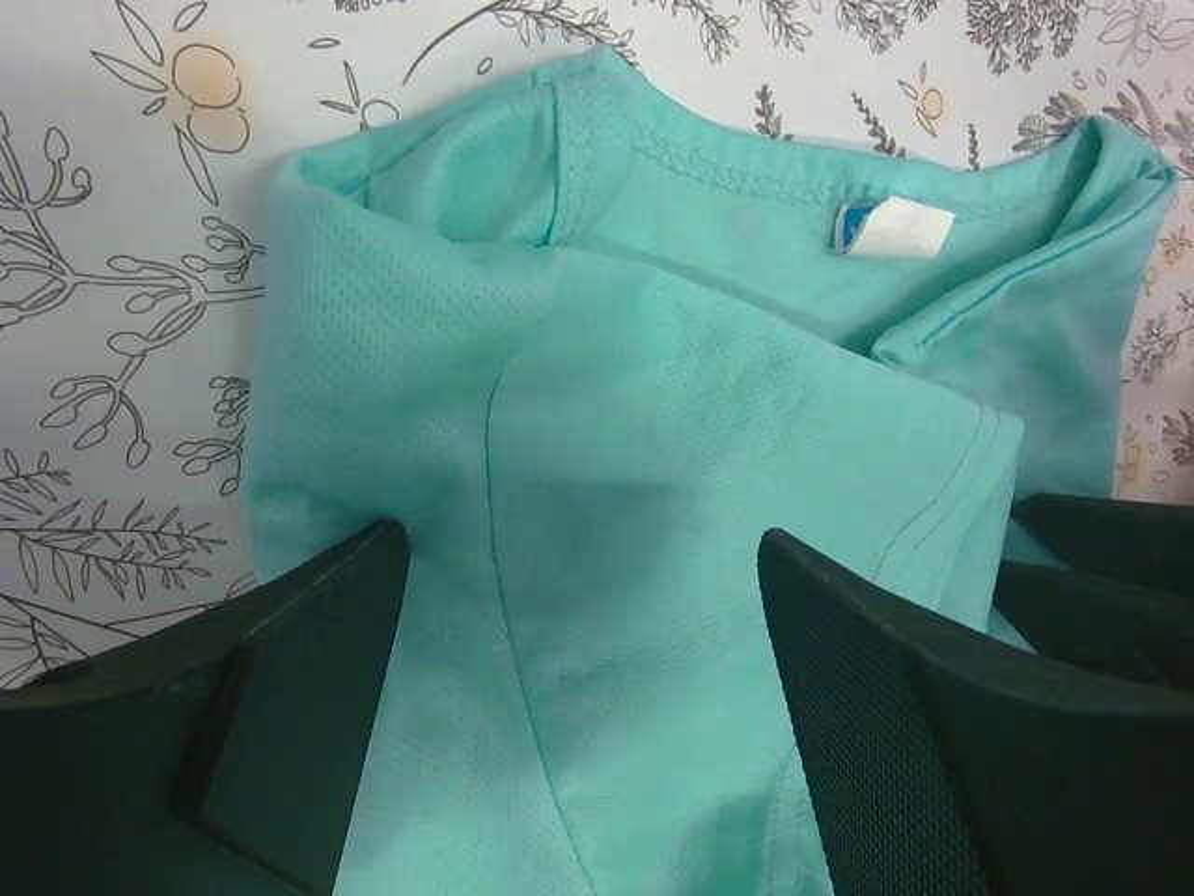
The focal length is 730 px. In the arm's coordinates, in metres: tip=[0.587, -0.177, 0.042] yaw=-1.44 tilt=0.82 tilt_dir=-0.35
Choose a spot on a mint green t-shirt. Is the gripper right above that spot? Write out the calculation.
Mint green t-shirt: pixel (573, 344)
Where the gripper would land: (555, 531)
Offset right in the image ~ 0.002 m
Offset up in the image ~ 0.040 m
Image right, in the arm's axes = (cos(yaw), sin(yaw)) = (cos(-1.44), sin(-1.44)) = (0.130, -0.991)
Image up, in the arm's axes = (-sin(yaw), cos(yaw)) = (0.991, 0.130)
Move = offset right * image right + offset up * image up = 0.002 * (0.130, -0.991) + 0.040 * (0.991, 0.130) = (0.040, 0.003) m
Goal = tip + move = (0.587, -0.177) + (0.040, 0.003) = (0.627, -0.174) m
Distance to move = sqrt(0.040**2 + 0.003**2) = 0.040 m
Lined up (within 0.02 m)? 0.040 >= 0.02, so no
